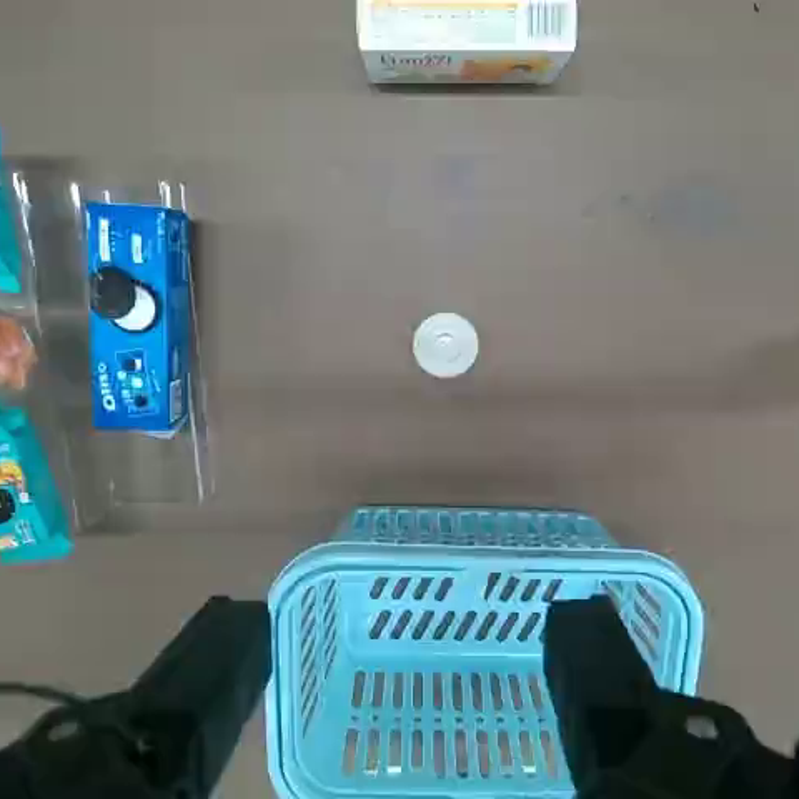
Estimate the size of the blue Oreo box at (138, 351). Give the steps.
Physical size ≈ 17.4 cm
Edges: (138, 205), (138, 430)
Size in pixels = 430 − 205 = 225 px
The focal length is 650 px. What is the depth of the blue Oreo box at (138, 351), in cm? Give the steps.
Depth = focal length × physical size / size in pixels = 650 × 17.4 / 225 = 50.3 cm
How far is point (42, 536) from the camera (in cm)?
49.1
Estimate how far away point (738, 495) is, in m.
0.640
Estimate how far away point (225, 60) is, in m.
0.536
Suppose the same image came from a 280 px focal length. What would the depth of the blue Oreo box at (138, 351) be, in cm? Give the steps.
Depth = focal length × physical size / size in pixels = 280 × 17.4 / 225 = 21.7 cm
